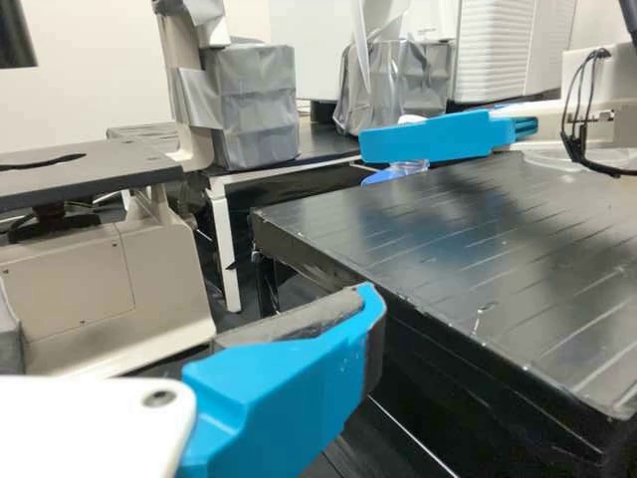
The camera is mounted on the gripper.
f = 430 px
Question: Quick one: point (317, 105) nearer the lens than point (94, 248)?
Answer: No

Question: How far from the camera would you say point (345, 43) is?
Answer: 0.588 m

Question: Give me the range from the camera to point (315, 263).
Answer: 0.256 m

